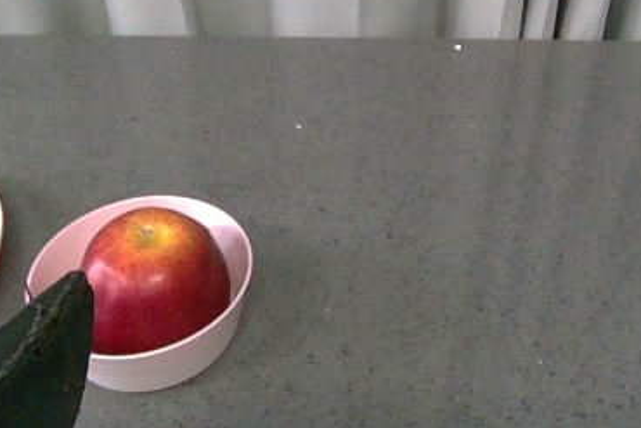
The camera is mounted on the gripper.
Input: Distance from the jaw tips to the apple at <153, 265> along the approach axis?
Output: 7.2 in or so.
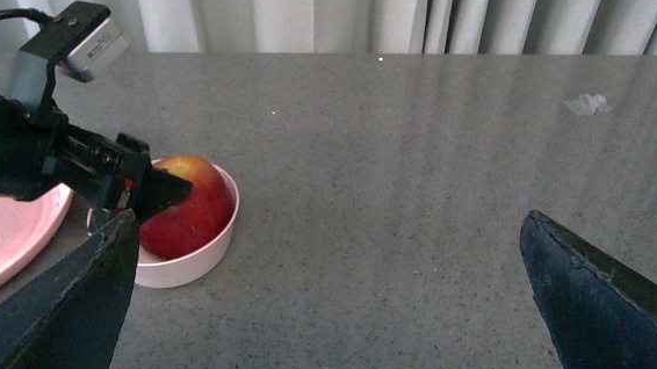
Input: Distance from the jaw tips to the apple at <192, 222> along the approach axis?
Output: 7.5 in or so.
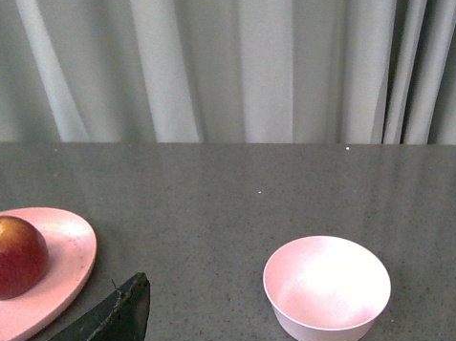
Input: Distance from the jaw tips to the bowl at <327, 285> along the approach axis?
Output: 9.3 in or so.
